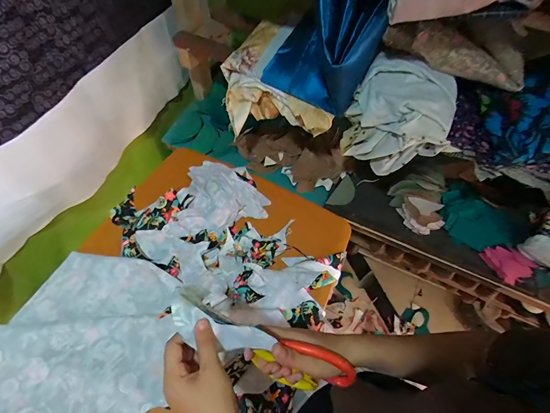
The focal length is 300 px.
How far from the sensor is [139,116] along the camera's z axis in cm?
81.6

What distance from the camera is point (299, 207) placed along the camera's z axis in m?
0.66

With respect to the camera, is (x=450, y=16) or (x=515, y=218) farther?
(x=515, y=218)

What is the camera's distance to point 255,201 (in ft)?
2.18

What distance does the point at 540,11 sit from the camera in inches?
14.99

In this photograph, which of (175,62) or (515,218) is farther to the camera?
(175,62)

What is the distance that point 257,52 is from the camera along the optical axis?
59.7cm

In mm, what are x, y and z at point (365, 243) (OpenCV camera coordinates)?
(292, 120, 959)

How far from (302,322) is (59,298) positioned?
44.0 centimetres

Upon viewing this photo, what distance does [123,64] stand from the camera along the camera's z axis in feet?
2.33

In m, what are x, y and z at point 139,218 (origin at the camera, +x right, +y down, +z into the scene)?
(-0.276, 0.025, 0.610)

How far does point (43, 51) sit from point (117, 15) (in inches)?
7.63

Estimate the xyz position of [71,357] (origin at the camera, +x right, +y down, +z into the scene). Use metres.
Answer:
(-0.336, 0.250, 0.492)

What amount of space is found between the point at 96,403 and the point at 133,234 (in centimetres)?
28.4

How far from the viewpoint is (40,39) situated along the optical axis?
1.696ft

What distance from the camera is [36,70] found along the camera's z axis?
20.66 inches

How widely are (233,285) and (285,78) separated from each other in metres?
0.41

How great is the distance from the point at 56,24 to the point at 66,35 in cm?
2.3

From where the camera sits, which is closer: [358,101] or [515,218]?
[358,101]

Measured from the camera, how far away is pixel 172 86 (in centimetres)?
88.3

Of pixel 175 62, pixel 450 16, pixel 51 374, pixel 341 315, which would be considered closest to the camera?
pixel 450 16

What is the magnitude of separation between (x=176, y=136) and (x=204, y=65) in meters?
0.22

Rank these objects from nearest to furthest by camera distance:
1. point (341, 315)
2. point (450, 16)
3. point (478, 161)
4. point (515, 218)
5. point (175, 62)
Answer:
point (450, 16), point (478, 161), point (515, 218), point (175, 62), point (341, 315)
